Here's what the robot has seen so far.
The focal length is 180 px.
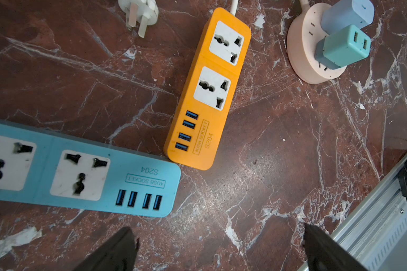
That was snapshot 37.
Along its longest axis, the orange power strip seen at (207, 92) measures 15.8 cm.
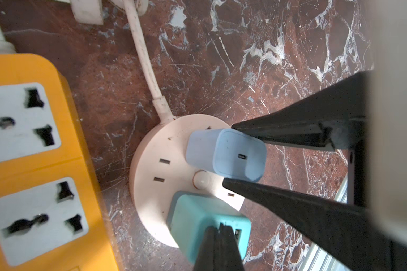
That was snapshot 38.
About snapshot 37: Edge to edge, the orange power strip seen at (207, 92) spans 5.2 cm.
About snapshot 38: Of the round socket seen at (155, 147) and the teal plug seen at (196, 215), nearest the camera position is the teal plug.
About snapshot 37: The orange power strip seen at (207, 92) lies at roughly 18.4 cm from the camera.
